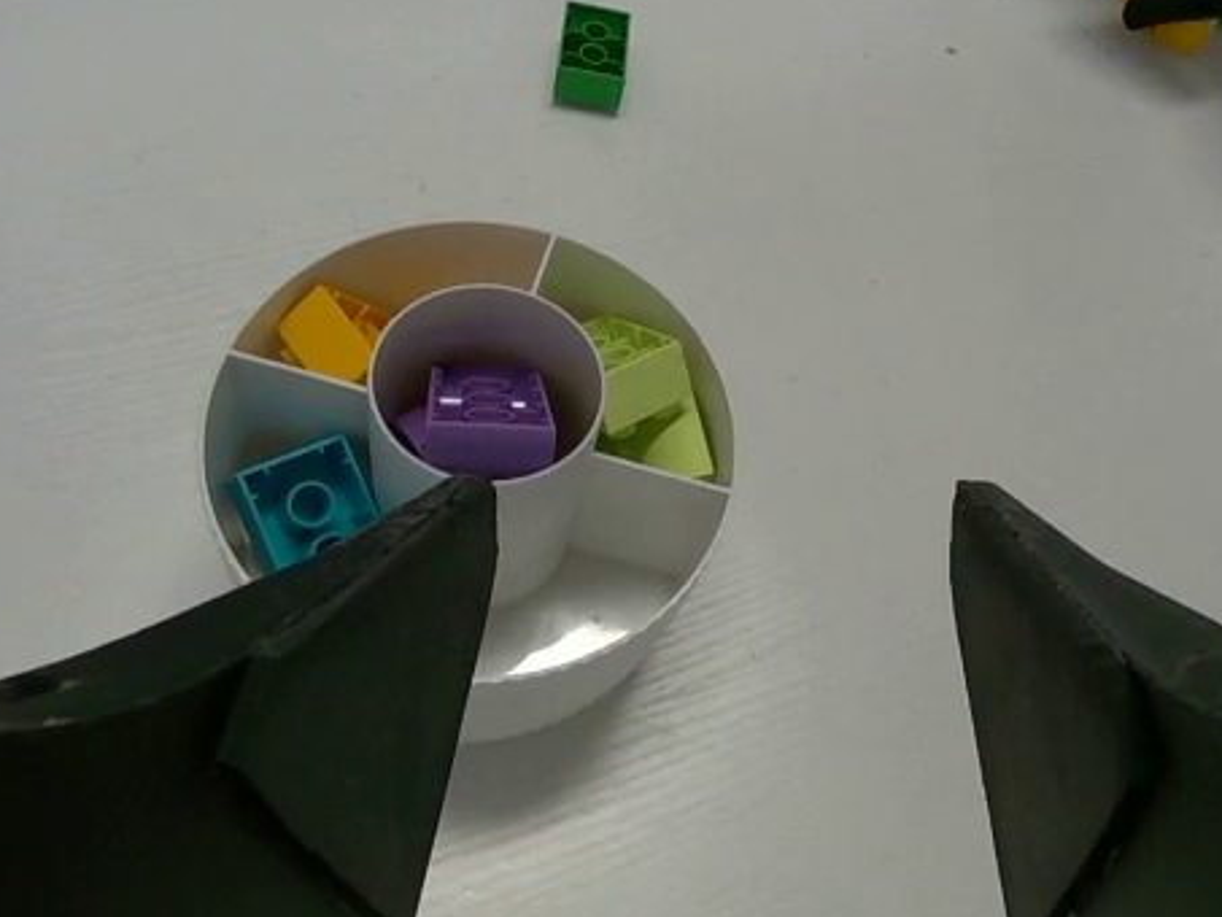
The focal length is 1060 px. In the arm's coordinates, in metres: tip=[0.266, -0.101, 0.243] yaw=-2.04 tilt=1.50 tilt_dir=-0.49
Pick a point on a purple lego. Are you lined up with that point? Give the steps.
Purple lego: at (486, 413)
Where the gripper would land if lowered vertically: (546, 844)
Gap right in the picture ≈ -0.037 m
Gap up in the picture ≈ 0.079 m
Picture right, in the arm's axes = (cos(yaw), sin(yaw)) = (cos(-2.04), sin(-2.04)) = (-0.452, -0.892)
Picture up, in the arm's axes = (-sin(yaw), cos(yaw)) = (0.892, -0.452)
Move = gap right × picture right + gap up × picture up = -0.037 × (-0.452, -0.892) + 0.079 × (0.892, -0.452) = (0.087, -0.003) m
Target = tip + move = (0.266, -0.101) + (0.087, -0.003) = (0.353, -0.104) m
Distance to move = √(0.087² + (-0.003)²) = 0.087 m
Lined up (within 0.02 m)? 0.087 ≥ 0.02, so no
